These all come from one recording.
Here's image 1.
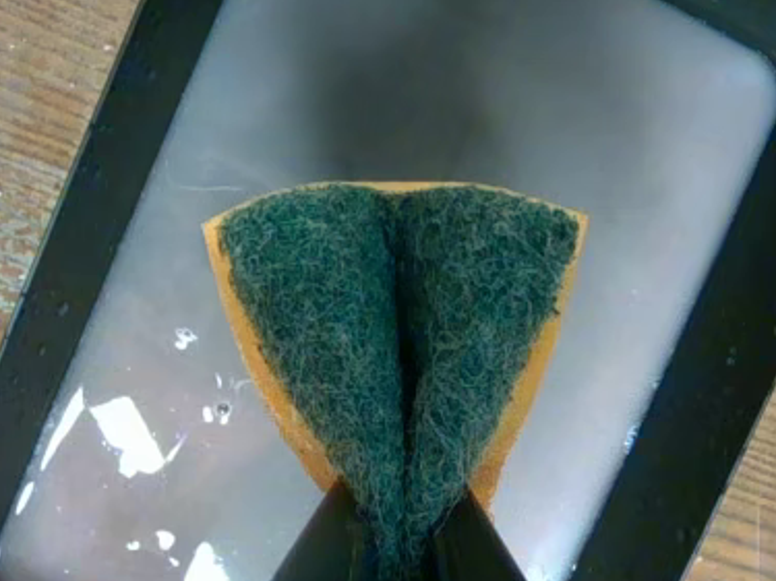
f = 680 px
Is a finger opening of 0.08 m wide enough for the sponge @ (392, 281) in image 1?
yes
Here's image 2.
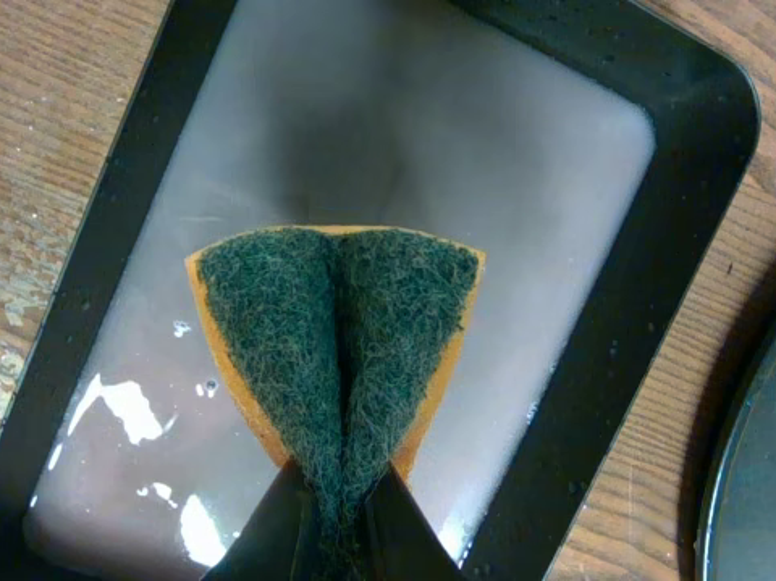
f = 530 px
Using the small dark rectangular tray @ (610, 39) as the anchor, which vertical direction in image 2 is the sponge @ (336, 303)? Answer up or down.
down
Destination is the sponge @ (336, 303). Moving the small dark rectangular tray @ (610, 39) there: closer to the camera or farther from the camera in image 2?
closer
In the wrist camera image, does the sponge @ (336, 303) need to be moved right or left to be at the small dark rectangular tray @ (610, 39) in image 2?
right
